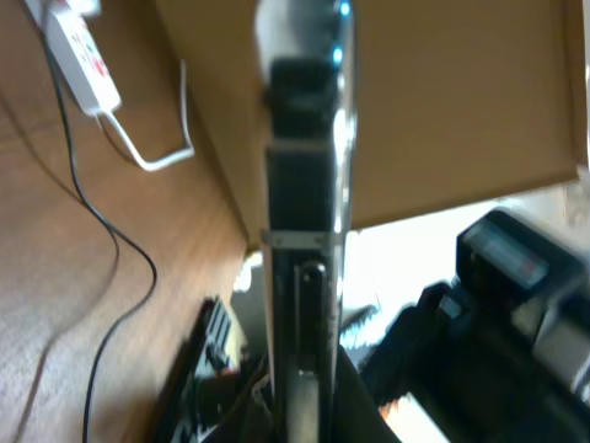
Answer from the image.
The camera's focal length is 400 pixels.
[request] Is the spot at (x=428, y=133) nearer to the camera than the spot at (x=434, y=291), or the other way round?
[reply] The spot at (x=434, y=291)
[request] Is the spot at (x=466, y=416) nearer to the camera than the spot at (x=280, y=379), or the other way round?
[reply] The spot at (x=280, y=379)
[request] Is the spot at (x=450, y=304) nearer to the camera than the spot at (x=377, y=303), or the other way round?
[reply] The spot at (x=450, y=304)
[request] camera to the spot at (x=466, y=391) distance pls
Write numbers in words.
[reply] Eighteen centimetres
